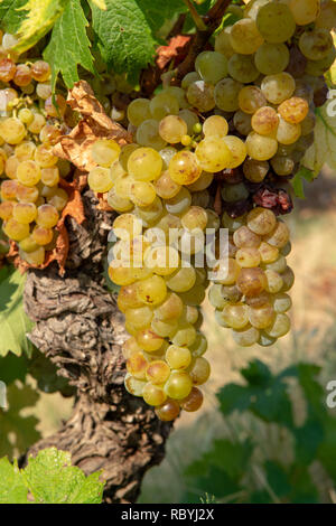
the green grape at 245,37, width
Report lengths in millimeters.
About 16 mm
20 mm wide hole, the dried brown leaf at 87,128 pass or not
Nope
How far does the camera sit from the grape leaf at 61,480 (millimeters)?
About 420 mm
